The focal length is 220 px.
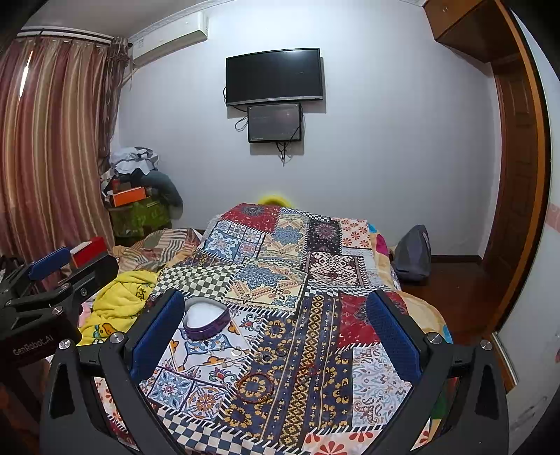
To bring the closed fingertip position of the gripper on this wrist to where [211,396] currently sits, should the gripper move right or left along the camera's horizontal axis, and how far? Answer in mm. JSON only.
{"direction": "left", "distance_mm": 92}

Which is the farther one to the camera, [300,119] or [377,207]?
[377,207]

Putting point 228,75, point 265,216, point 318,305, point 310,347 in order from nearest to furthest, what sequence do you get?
point 310,347 < point 318,305 < point 265,216 < point 228,75

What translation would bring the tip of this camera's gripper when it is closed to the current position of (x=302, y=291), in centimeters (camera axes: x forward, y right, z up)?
(36.1, 6.9, -10.5)

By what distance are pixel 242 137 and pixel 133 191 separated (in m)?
0.960

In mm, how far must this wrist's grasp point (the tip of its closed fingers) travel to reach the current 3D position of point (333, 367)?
258

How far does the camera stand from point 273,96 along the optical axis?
133.5cm

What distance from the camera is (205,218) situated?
1.879m

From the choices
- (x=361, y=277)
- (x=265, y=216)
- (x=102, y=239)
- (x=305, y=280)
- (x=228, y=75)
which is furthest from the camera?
(x=228, y=75)

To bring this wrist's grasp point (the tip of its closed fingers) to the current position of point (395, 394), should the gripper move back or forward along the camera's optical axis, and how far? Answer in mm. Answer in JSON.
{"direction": "forward", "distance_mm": 65}

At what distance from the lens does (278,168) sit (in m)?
1.593

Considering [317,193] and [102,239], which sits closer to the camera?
[102,239]

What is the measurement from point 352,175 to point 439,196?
0.783 metres

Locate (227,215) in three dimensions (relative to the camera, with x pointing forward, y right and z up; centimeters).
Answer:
(93.9, -20.0, 7.1)

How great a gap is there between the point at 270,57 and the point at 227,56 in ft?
1.294

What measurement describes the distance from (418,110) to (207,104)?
1688mm

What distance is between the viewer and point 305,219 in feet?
3.172

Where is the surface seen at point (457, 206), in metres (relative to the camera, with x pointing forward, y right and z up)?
(1.342, 1.580, 0.212)

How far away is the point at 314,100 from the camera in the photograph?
134.6 centimetres

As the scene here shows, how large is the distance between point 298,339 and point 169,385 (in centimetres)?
25.4

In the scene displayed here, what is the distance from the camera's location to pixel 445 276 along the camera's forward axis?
52.78 inches

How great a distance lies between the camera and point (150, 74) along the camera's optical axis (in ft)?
4.759

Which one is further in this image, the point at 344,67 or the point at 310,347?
the point at 344,67

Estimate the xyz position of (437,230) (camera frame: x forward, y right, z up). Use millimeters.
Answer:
(1468, 1414, 11)

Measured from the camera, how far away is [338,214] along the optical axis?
1.630m

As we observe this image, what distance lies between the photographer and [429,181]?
1.347 meters

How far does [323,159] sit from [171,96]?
4.785 ft
